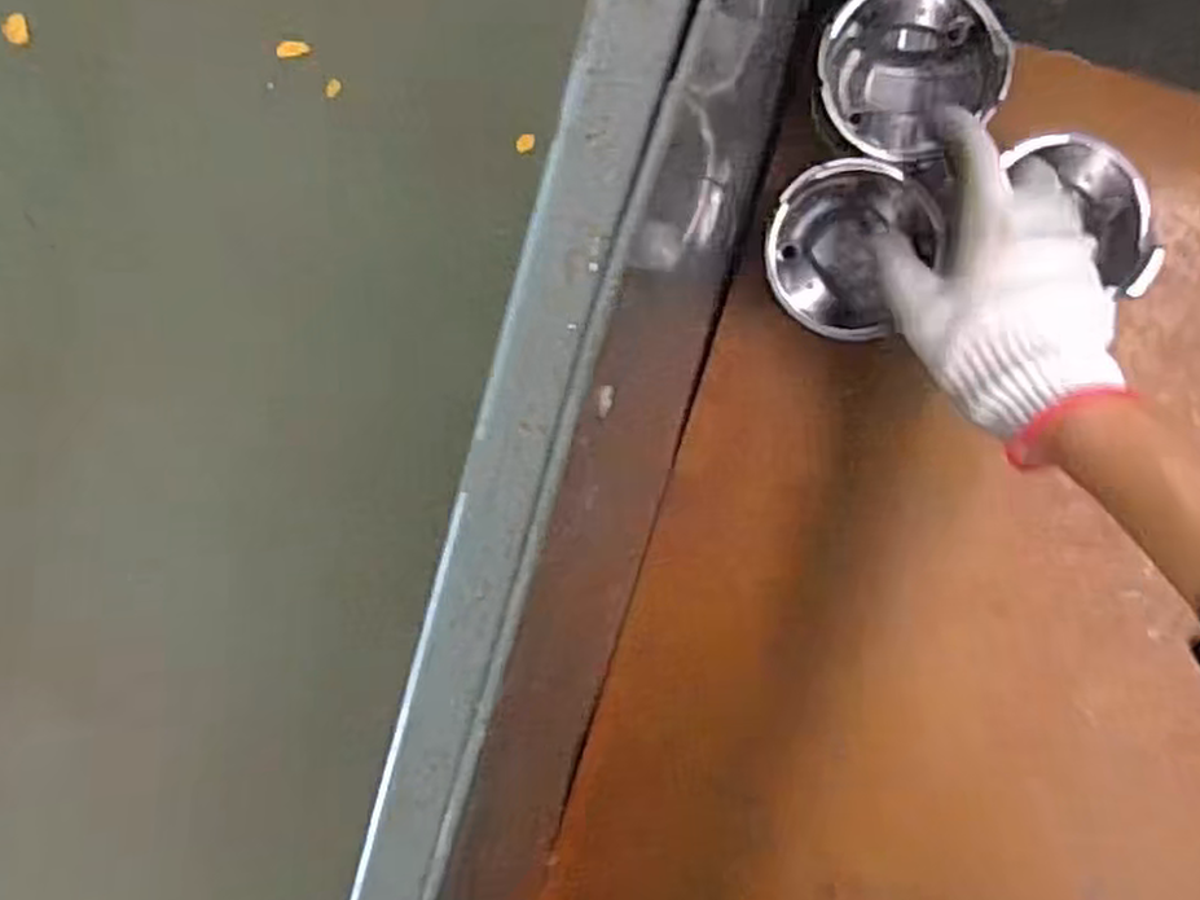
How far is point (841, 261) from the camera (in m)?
0.474
